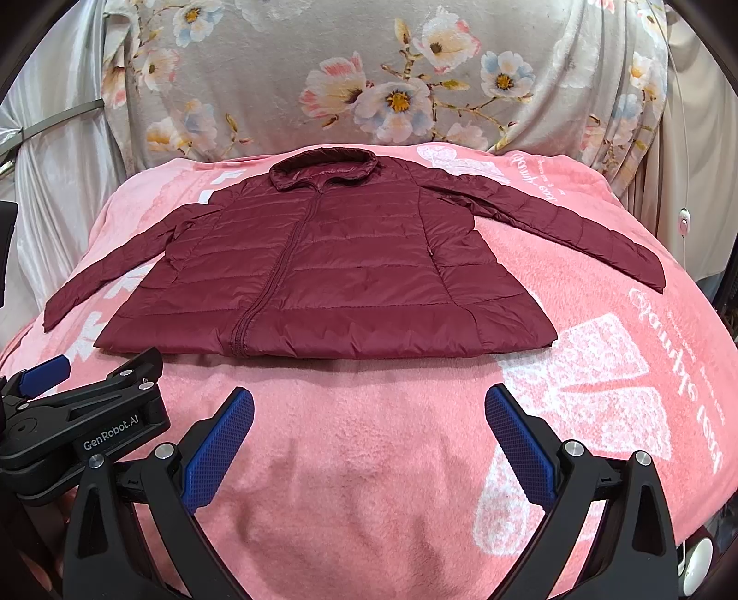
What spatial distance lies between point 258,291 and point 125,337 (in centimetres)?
17.6

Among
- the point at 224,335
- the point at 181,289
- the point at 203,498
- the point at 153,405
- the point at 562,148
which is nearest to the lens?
the point at 203,498

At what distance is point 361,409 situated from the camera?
0.21 metres

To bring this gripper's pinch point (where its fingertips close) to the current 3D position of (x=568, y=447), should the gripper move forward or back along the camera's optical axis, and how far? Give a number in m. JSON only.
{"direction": "back", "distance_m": 0.067}

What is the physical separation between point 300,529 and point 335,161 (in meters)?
0.66

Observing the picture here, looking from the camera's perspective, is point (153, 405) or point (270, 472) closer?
point (153, 405)

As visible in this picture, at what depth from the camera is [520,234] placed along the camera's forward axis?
0.39 m

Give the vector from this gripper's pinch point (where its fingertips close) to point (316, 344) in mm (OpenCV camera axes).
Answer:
(-42, -10, 86)

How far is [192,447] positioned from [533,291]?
33.5cm

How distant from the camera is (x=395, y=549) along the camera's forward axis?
12.8 cm

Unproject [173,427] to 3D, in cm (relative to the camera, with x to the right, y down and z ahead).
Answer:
(-17.0, 10.1, 18.9)

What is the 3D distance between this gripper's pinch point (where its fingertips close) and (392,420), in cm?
8.3

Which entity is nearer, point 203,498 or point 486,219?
point 203,498

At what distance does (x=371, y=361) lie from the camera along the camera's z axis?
9.49 inches

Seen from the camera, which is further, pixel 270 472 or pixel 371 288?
pixel 371 288

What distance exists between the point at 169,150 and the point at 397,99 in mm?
725

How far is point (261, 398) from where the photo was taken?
0.21 meters

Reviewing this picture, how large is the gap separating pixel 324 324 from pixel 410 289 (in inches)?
3.76

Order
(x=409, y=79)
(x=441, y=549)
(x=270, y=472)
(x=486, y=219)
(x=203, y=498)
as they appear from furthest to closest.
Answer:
(x=409, y=79)
(x=486, y=219)
(x=270, y=472)
(x=441, y=549)
(x=203, y=498)

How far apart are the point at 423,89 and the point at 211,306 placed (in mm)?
722

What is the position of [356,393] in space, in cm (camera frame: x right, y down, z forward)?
(-1.1, 6.5, 22.0)

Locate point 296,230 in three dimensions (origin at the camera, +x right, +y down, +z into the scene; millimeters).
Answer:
(-106, -114, 389)

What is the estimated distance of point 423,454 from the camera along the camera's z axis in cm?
17.7

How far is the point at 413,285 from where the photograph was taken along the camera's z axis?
279mm

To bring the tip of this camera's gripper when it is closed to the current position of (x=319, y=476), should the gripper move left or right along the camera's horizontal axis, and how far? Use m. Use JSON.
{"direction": "left", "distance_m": 0.036}

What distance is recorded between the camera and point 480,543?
4.90 inches

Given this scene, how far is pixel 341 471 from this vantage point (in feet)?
0.56
